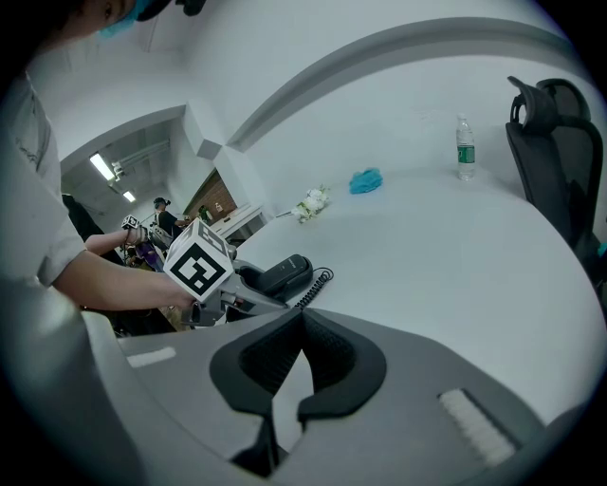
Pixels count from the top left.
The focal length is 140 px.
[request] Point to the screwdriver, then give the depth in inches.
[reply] This photo doesn't show any screwdriver.
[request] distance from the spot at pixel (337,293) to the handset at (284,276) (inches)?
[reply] 3.7 in
